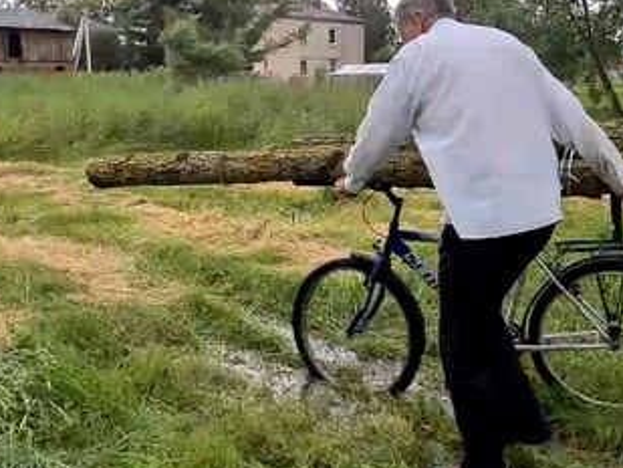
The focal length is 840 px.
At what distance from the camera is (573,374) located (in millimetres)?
3707

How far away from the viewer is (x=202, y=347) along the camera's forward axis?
4485mm

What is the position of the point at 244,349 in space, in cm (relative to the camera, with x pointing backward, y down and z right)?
(-456, 62, -35)

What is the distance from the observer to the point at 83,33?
37.6 metres

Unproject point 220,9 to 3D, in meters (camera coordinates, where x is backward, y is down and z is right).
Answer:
(-32.03, -8.58, -3.41)

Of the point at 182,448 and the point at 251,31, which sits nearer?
the point at 182,448

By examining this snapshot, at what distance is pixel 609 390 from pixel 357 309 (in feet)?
4.01

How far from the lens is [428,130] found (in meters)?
2.71

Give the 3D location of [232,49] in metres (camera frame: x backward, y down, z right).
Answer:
(-25.80, -5.67, -2.37)

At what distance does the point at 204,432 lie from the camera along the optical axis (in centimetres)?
336

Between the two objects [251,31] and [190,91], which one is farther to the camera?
[251,31]

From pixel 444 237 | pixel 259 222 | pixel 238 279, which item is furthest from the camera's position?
pixel 259 222

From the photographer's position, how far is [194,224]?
299 inches

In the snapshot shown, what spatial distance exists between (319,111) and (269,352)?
1002 centimetres

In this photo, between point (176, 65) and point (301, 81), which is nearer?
point (301, 81)

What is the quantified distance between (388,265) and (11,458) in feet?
5.57

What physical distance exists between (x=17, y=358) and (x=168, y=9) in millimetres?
31901

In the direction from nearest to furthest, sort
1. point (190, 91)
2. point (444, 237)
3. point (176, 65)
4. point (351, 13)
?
1. point (444, 237)
2. point (190, 91)
3. point (176, 65)
4. point (351, 13)

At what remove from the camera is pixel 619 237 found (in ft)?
11.2

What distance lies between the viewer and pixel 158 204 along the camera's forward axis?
28.5 ft

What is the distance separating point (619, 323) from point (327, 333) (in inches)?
62.8

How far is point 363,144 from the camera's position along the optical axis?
2.87 m

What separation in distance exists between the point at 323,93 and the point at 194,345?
37.7ft
